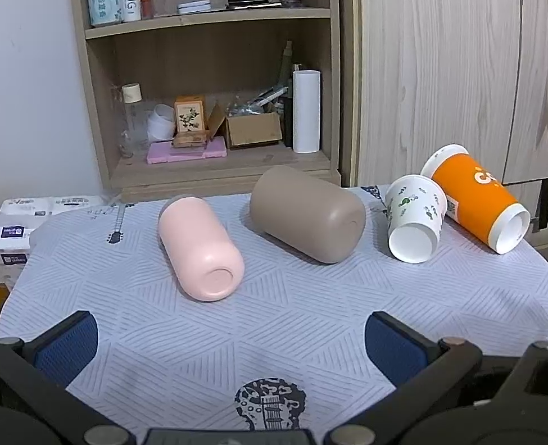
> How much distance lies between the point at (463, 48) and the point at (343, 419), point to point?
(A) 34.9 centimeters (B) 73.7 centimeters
B
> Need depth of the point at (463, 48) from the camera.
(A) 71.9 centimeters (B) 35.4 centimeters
A
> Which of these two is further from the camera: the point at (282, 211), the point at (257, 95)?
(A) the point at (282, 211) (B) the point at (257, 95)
B
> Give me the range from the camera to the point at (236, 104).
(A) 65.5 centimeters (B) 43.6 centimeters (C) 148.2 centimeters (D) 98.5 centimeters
D
